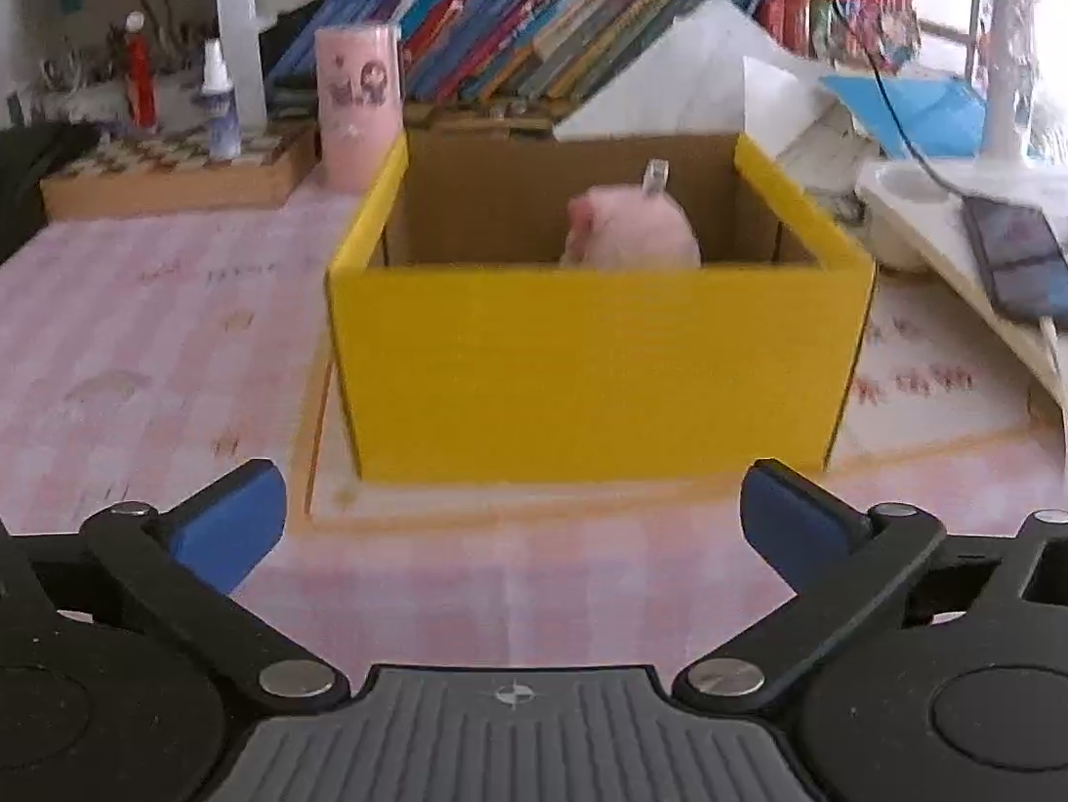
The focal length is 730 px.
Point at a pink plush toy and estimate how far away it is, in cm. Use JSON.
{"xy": [633, 235], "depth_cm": 40.0}
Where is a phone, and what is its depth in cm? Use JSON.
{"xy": [1024, 259], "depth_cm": 41.1}
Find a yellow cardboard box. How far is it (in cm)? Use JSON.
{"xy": [594, 367], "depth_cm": 30.7}
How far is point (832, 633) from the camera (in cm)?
6.1
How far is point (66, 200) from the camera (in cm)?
66.0
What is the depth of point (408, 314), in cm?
29.5
